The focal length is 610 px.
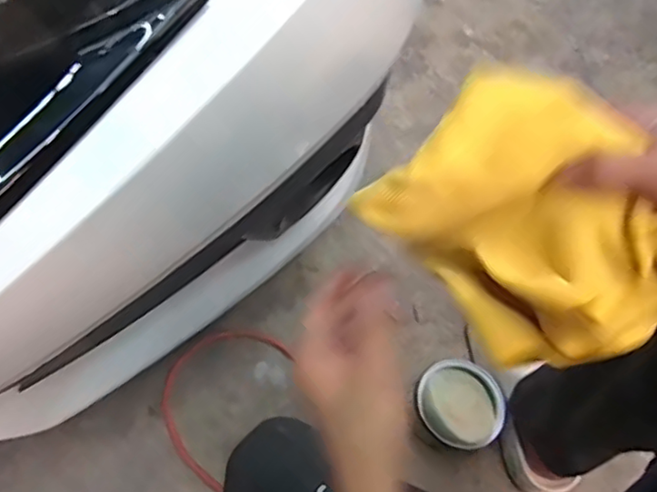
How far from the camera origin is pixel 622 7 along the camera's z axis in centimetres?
120.8

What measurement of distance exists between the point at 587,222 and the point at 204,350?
557 mm

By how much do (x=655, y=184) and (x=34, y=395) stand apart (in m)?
0.53

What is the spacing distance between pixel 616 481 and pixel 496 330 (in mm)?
587

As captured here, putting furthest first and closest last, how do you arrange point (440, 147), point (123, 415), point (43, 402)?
point (123, 415)
point (43, 402)
point (440, 147)

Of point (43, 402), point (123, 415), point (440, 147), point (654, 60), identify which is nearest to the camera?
point (440, 147)

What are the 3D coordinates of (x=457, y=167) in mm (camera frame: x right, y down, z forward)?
(71, -43, 365)

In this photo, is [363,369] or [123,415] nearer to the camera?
[363,369]

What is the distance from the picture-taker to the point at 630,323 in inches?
14.98

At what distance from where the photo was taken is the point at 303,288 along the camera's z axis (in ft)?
2.88

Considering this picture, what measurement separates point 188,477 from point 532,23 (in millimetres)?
968

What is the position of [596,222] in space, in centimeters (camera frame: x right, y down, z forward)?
(14.8, -1.1, 36.9)

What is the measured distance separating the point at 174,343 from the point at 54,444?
9.28 inches

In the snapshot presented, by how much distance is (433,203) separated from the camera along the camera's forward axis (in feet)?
1.20

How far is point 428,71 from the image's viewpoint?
1087mm

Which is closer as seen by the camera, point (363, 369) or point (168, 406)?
point (363, 369)

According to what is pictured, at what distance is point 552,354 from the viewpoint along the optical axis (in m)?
0.38

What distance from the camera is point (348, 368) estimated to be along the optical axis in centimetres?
38.7

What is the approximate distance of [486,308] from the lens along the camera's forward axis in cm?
38.8

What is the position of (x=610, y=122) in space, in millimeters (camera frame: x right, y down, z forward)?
(157, -68, 381)

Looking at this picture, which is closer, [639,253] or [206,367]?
[639,253]

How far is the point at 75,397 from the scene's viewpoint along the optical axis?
596 mm

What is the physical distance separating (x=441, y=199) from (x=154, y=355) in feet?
1.38
